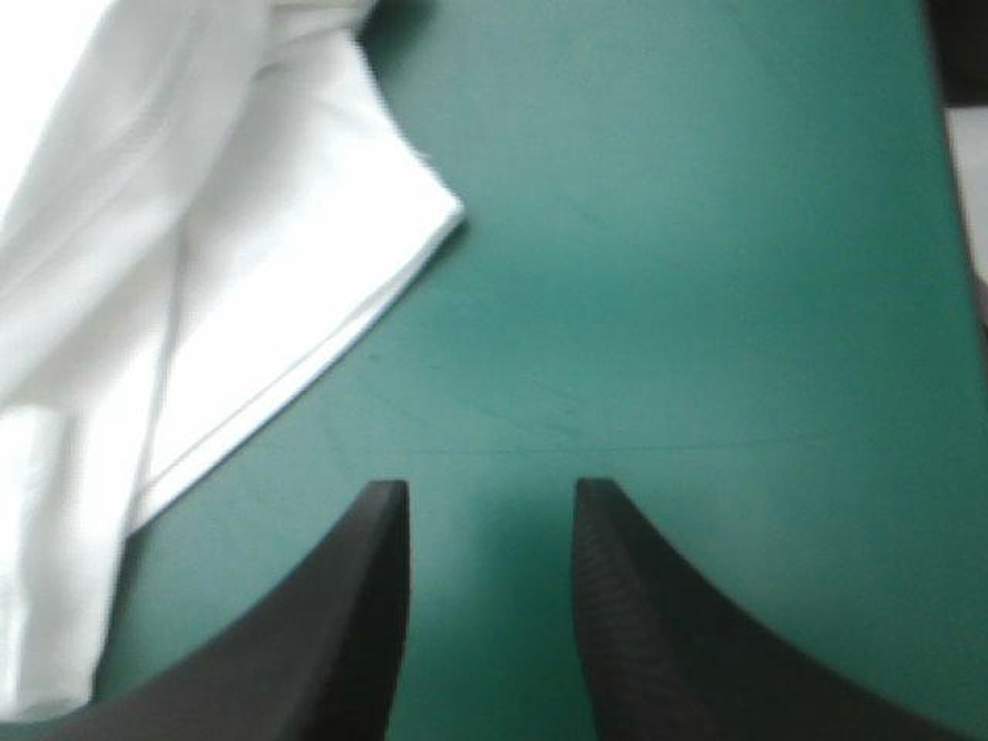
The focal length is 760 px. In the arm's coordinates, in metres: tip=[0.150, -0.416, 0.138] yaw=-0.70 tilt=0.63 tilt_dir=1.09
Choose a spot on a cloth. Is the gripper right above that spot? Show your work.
Cloth: pixel (221, 207)
Spot straight below the gripper: (537, 529)
Error right in the picture ≈ -0.078 m
Error up in the picture ≈ 0.085 m
Picture right, in the arm's axes = (cos(yaw), sin(yaw)) = (cos(-0.70), sin(-0.70)) = (0.765, -0.644)
Picture up, in the arm's axes = (-sin(yaw), cos(yaw)) = (0.644, 0.765)
Move = error right · picture right + error up · picture up = -0.078 · (0.765, -0.644) + 0.085 · (0.644, 0.765) = (-0.005, 0.115) m
New position = tip + move = (0.150, -0.416) + (-0.005, 0.115) = (0.145, -0.301) m
Distance to move = √((-0.005)² + 0.115²) = 0.115 m
Lined up (within 0.02 m)? 0.115 ≥ 0.02, so no
